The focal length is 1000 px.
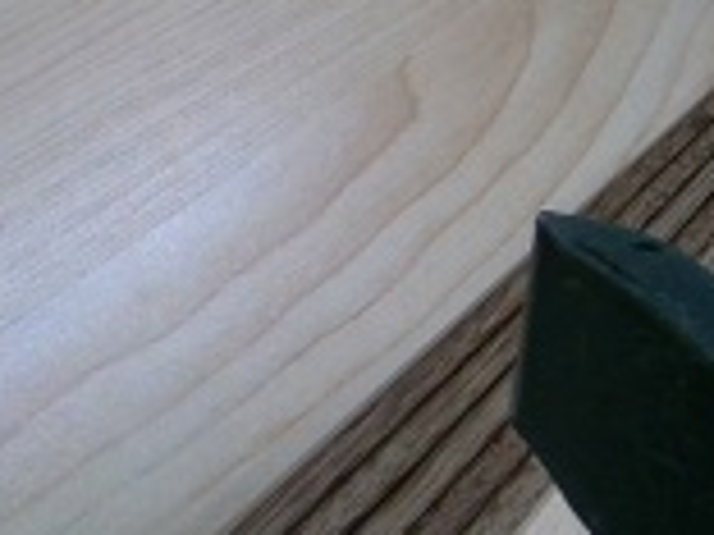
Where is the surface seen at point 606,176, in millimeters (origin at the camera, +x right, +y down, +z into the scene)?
(55, -21, 247)

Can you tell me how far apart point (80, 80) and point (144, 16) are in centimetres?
2.6

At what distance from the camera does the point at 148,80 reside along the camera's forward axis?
0.718 ft

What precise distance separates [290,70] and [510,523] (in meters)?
0.110

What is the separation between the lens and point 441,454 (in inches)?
7.41

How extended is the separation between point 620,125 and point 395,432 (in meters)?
0.109

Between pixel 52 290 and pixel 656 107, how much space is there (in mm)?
158

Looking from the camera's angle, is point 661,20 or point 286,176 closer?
point 286,176

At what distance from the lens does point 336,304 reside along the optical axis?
0.204 m

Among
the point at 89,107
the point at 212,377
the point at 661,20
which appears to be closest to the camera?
the point at 212,377

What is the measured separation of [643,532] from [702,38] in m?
0.225

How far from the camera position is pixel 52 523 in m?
0.162

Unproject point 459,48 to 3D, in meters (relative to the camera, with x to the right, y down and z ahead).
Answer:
(0.024, -0.054, 0.255)

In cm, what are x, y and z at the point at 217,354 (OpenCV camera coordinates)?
(-2.7, 1.7, 18.9)

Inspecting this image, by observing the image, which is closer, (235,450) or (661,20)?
(235,450)

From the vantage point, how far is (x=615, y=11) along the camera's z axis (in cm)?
28.1

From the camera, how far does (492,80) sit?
25.2 centimetres

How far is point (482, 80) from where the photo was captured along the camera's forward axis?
0.251 meters

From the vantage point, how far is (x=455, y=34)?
25.8 centimetres

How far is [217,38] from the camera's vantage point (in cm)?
23.2

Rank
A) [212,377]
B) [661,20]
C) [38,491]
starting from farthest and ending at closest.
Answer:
[661,20]
[212,377]
[38,491]

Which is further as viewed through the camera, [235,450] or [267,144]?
[267,144]

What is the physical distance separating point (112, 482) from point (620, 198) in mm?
131
